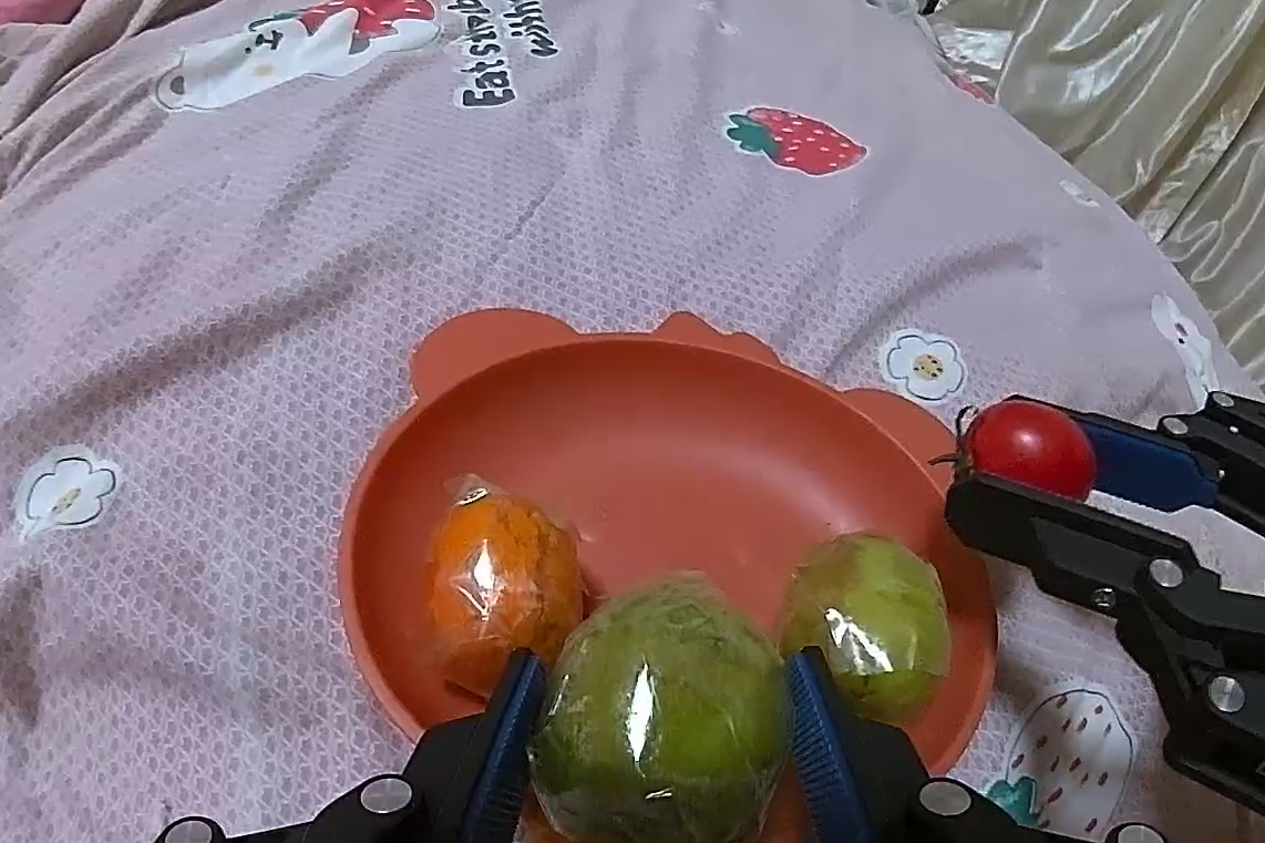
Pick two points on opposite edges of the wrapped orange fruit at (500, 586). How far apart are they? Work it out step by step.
Physical size: about 4.0 cm
Opposite edges: (446, 685), (543, 511)
Size in the image = sqrt((543 - 446)^2 + (685 - 511)^2) = 199 px
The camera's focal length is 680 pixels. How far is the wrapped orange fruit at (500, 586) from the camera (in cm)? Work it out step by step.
Distance = focal length * physical size / size in the image = 680 * 4.0 / 199 = 13.7 cm
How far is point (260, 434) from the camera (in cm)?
15.5
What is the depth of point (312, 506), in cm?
15.2
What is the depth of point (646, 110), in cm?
26.9
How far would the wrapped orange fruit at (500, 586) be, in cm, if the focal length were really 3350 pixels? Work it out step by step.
Distance = focal length * physical size / size in the image = 3350 * 4.0 / 199 = 67.3 cm
